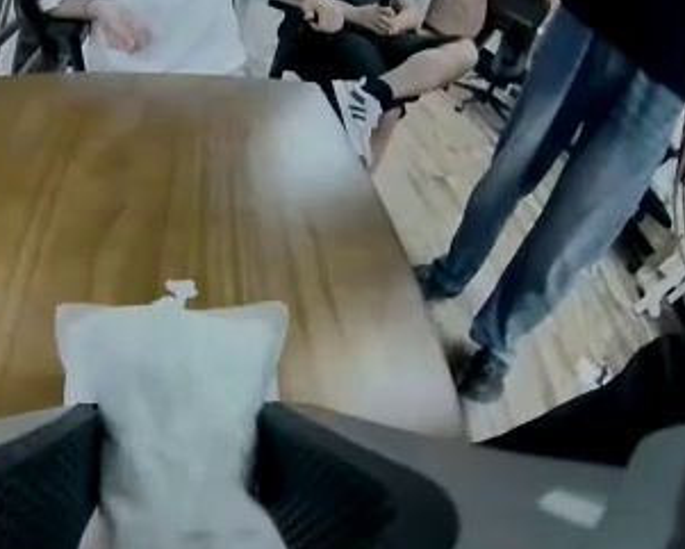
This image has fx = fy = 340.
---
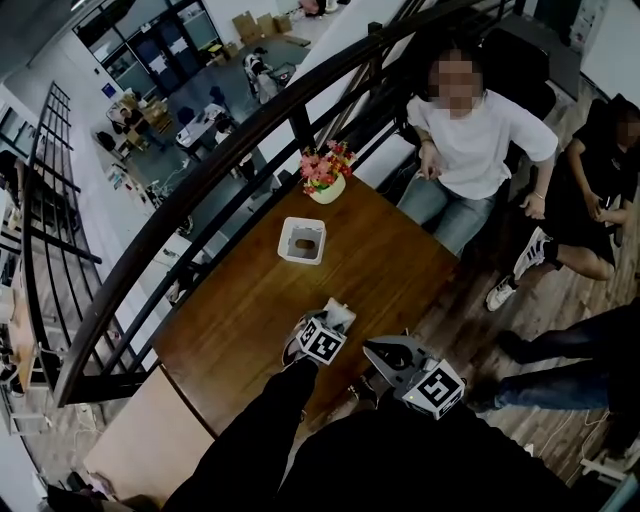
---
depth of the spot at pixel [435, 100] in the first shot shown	254.3 cm.
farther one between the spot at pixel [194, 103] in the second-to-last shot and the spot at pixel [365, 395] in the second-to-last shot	The spot at pixel [194, 103] in the second-to-last shot.
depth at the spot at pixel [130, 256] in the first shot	19.4 cm.
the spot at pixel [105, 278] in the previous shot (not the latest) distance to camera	17.8 cm.
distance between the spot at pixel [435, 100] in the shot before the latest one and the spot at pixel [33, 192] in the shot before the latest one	281.4 cm.
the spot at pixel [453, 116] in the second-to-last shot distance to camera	245.4 cm.
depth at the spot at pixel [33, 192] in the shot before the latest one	18.1 cm.
